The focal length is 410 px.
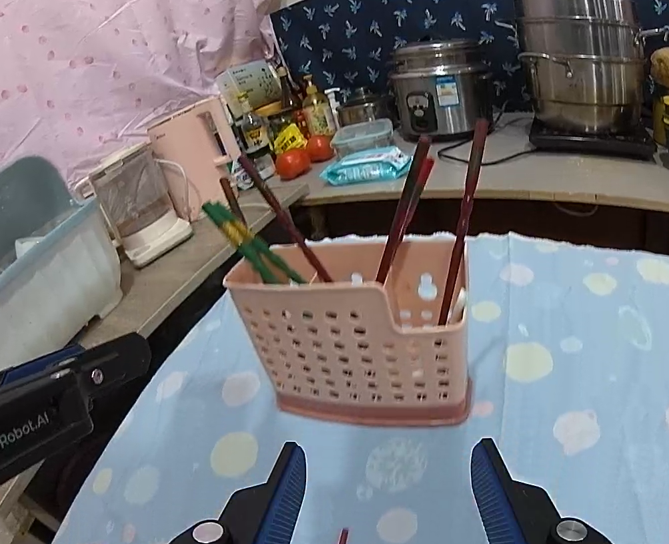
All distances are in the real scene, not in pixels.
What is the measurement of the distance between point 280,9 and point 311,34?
6.17 inches

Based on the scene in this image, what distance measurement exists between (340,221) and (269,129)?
41.1 cm

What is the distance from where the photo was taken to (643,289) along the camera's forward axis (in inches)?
15.63

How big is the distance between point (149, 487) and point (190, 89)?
1050 millimetres

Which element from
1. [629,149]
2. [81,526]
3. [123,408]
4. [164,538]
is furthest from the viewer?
[629,149]

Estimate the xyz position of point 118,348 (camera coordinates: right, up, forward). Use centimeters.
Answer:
(-9.1, -2.8, 15.5)

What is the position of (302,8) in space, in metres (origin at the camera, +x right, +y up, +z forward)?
(-0.138, 0.907, 1.203)

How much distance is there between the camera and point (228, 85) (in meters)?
1.21

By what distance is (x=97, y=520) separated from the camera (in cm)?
32.6

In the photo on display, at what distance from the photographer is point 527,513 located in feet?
0.23

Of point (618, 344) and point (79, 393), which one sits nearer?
point (79, 393)

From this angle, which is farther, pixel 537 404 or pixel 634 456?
pixel 537 404

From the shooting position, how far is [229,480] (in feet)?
1.10

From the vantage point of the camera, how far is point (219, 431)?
15.39 inches

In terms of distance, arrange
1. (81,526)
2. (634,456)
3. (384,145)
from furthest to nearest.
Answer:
(384,145), (81,526), (634,456)

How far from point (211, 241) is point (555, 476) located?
0.66 metres

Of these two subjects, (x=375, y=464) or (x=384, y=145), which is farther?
(x=384, y=145)

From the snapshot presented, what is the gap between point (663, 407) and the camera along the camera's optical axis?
10.32 inches

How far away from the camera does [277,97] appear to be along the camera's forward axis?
4.340 ft

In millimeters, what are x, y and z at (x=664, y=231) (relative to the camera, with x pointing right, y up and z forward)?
(653, 117, 640)

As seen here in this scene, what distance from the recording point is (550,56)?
0.67 m

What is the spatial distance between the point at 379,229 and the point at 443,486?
2.423 ft

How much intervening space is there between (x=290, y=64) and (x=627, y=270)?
51.69 inches
